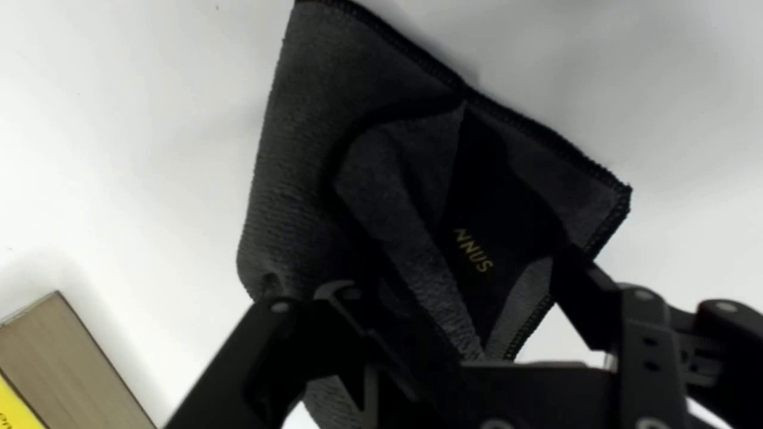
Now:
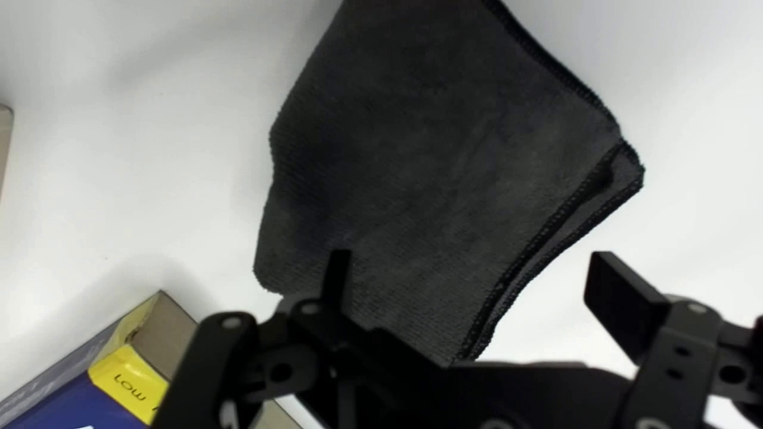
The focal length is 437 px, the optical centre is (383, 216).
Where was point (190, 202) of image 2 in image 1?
[95, 205]
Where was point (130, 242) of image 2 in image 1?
[35, 237]
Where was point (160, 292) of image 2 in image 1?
[55, 292]
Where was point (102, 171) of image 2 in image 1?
[15, 162]
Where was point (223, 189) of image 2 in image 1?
[128, 197]
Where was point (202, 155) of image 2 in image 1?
[110, 159]
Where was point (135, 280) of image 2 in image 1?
[36, 276]
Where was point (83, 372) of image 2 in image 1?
out of view
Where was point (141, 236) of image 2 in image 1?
[46, 232]
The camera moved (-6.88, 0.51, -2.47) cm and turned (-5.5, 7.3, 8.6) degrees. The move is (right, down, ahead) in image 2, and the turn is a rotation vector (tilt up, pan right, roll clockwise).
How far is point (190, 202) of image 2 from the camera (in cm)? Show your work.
Same point in image 1: (95, 205)
Lens distortion: small
Without the rotation = (95, 205) rotated by (5.5, -7.3, -8.6) degrees = (5, 212)
Shift in x = 5 - 190 = -185 px
Pixels from centre = 5 - 383 = -378 px
Depth = (focal length * move right - pixels from centre * move ahead) / shift = (437 * (-6.88) - (-378) * (-2.47)) / (-185) = (-3006.56 - 933.66) / (-185) = -3940.22 / (-185) = 21.3 cm
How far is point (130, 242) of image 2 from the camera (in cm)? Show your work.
Same point in image 1: (35, 237)
Lens distortion: small
Without the rotation = (35, 237) rotated by (5.5, -7.3, -8.6) degrees = (-59, 257)
Shift in x = -59 - 130 = -189 px
Pixels from centre = -59 - 383 = -442 px
Depth = (focal length * move right - pixels from centre * move ahead) / shift = (437 * (-6.88) - (-442) * (-2.47)) / (-189) = (-3006.56 - 1091.74) / (-189) = -4098.3 / (-189) = 21.7 cm
